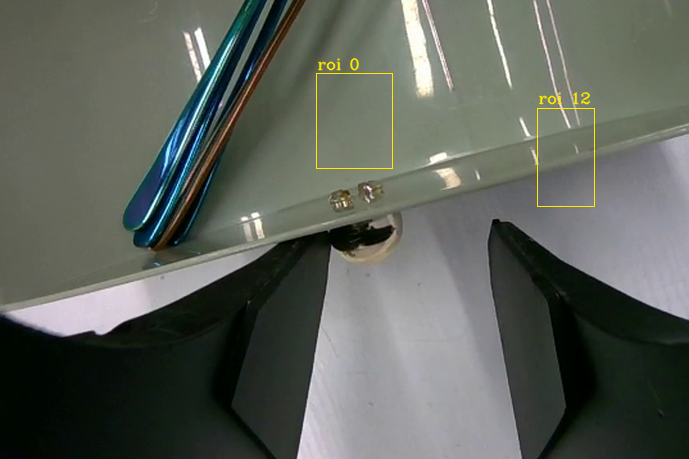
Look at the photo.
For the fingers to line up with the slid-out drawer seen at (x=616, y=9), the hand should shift 3 in right.
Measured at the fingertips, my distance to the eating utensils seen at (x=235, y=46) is 3 in.
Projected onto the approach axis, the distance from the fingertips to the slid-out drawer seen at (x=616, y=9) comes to 3 in.
